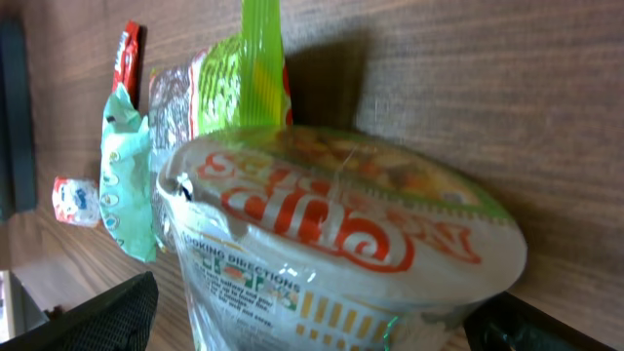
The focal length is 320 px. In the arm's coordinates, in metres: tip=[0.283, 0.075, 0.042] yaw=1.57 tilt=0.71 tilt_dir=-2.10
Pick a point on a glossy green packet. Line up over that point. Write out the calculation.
Glossy green packet: pixel (224, 91)
Where the gripper would land: (308, 290)
Gap right in the image ~ -0.065 m
Gap up in the image ~ 0.068 m
Image right, in the arm's axes = (cos(yaw), sin(yaw)) = (cos(1.57), sin(1.57)) = (0.001, 1.000)
Image up, in the arm's axes = (-sin(yaw), cos(yaw)) = (-1.000, 0.001)
Move = gap right * image right + gap up * image up = -0.065 * (0.001, 1.000) + 0.068 * (-1.000, 0.001) = (-0.068, -0.065) m
New position = tip + move = (0.283, 0.075) + (-0.068, -0.065) = (0.215, 0.010) m
Length of the move = sqrt((-0.068)**2 + (-0.065)**2) = 0.094 m
Lined up before the move (within 0.02 m)? 0.094 >= 0.02, so no
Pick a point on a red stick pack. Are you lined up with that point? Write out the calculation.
Red stick pack: pixel (127, 61)
Where the gripper would land: (308, 290)
Gap right in the image ~ -0.233 m
Gap up in the image ~ 0.113 m
Image right, in the arm's axes = (cos(yaw), sin(yaw)) = (cos(1.57), sin(1.57)) = (0.001, 1.000)
Image up, in the arm's axes = (-sin(yaw), cos(yaw)) = (-1.000, 0.001)
Move = gap right * image right + gap up * image up = -0.233 * (0.001, 1.000) + 0.113 * (-1.000, 0.001) = (-0.113, -0.233) m
New position = tip + move = (0.283, 0.075) + (-0.113, -0.233) = (0.170, -0.158) m
Length of the move = sqrt((-0.113)**2 + (-0.233)**2) = 0.259 m
Lined up (within 0.02 m)? 0.259 >= 0.02, so no
